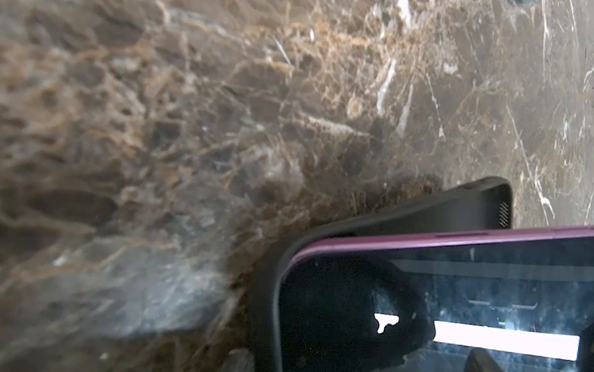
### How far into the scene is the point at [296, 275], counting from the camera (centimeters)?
9.9

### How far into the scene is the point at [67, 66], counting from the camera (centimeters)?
7.6

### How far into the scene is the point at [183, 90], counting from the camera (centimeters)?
9.0

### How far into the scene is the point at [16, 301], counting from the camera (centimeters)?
7.4

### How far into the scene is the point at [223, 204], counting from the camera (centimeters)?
9.9

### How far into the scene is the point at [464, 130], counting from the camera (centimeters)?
19.0

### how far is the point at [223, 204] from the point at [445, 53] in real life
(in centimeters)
13.3

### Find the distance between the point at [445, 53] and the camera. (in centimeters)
17.0

